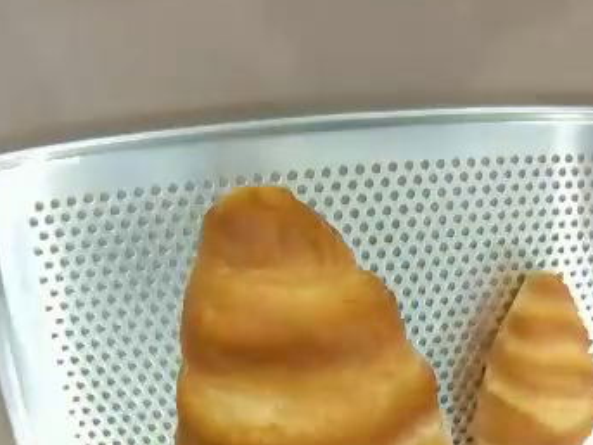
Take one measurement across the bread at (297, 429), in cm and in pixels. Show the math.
True size ≈ 5.5 cm
Endpoints: (178, 429), (446, 429)
Size in the image = 446 - 178 = 268 px
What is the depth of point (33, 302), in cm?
28.7
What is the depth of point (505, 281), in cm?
32.1
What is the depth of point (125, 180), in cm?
27.8
